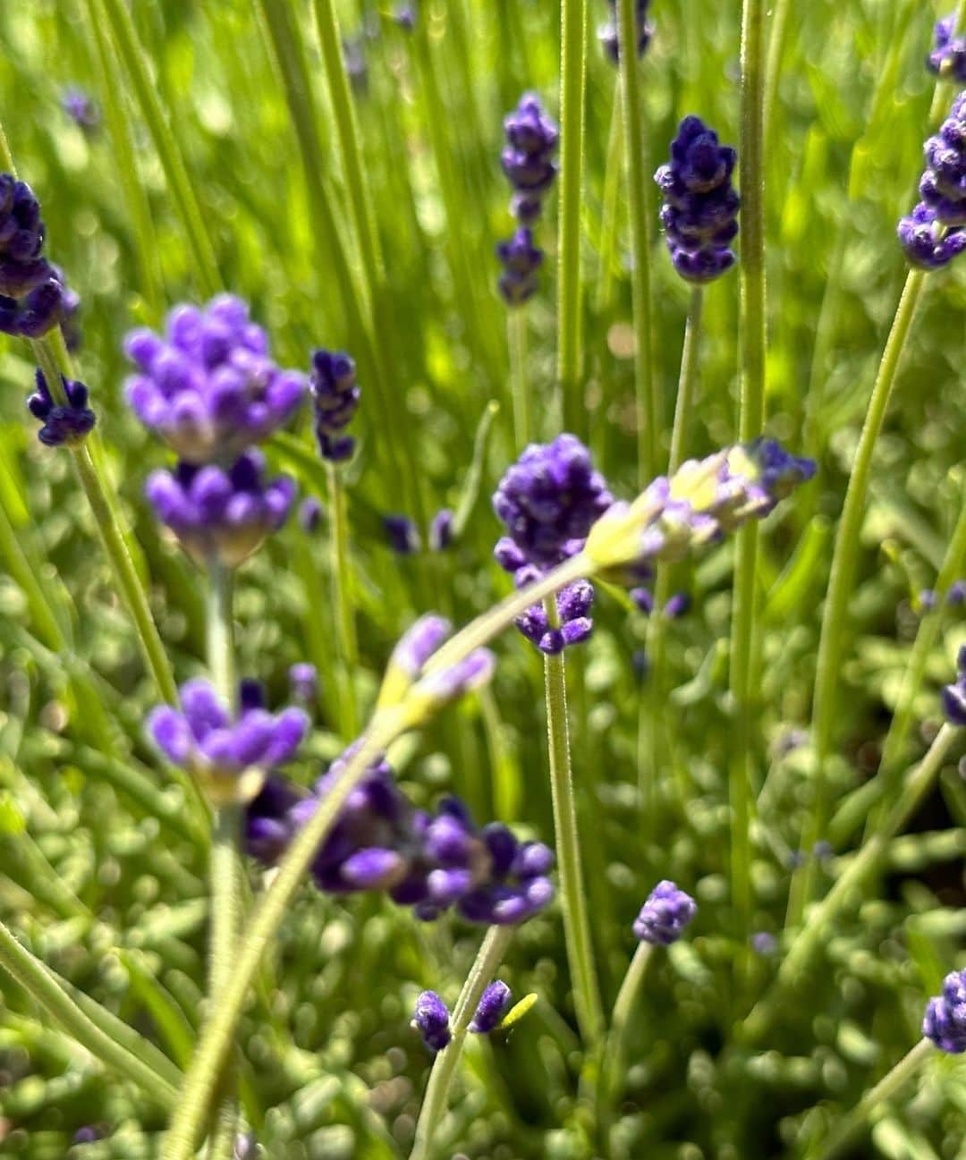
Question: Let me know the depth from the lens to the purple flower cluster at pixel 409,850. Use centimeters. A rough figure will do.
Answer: 17 cm

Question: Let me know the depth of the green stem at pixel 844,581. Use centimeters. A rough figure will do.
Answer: 31 cm

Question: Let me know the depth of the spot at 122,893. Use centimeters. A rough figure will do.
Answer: 41 cm

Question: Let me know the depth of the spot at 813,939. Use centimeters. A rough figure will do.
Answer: 35 cm

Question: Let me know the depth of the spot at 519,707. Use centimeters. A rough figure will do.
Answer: 42 cm

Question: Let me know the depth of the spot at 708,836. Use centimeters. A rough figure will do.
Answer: 39 cm

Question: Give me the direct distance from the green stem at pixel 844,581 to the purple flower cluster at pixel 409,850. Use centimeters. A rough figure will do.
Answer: 15 cm

